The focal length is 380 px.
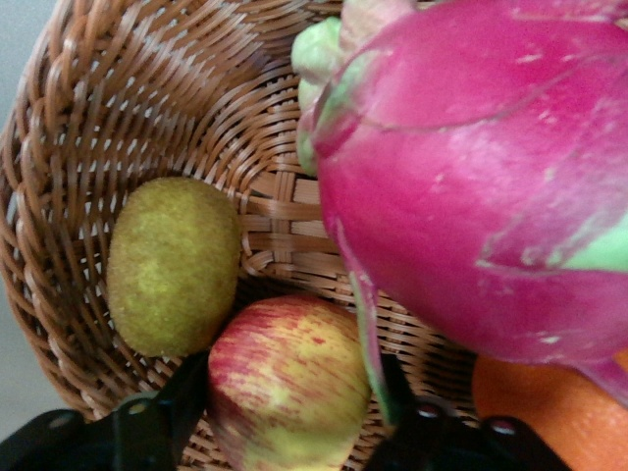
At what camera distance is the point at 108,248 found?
151mm

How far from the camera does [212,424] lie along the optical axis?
0.442ft

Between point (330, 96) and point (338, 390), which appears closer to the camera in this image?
point (330, 96)

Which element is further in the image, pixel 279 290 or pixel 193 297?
pixel 279 290

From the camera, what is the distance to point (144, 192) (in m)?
0.131

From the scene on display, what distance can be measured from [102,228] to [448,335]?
13.3cm

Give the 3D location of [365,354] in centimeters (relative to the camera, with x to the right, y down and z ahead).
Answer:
(1.5, 3.6, 12.0)

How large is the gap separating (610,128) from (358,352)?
0.325 feet

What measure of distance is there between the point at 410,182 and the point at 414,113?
0.58 inches

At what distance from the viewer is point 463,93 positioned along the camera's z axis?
0.255ft

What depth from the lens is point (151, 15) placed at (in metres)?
0.121

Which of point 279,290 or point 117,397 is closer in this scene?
point 117,397

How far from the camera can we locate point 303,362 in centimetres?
12.7

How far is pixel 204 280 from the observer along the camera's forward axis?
126 millimetres

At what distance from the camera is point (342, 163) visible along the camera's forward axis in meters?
0.092

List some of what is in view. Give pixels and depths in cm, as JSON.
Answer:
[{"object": "apple", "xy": [287, 383], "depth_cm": 12.3}, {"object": "kiwi", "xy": [174, 266], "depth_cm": 12.0}]

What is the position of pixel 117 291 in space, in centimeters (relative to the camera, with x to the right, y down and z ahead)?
(-6.4, 1.7, 12.2)
